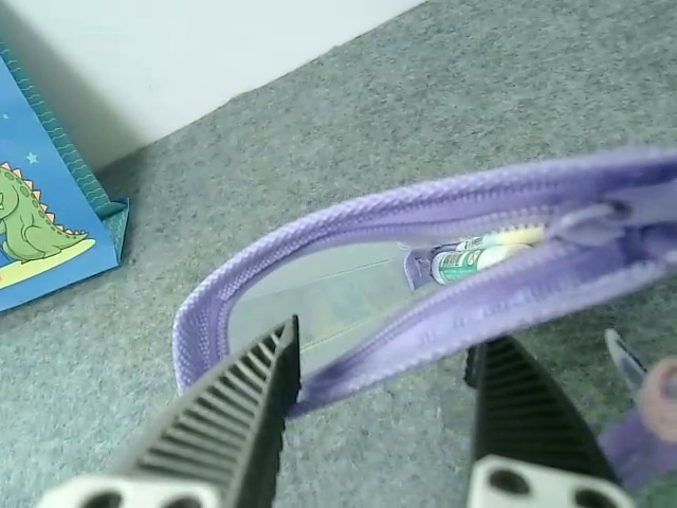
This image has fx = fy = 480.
the spot at pixel [363, 221] depth value: 11 centimetres
the spot at pixel [158, 26] distance from viewpoint: 42 centimetres
the spot at pixel [140, 416] distance to camera: 34 centimetres
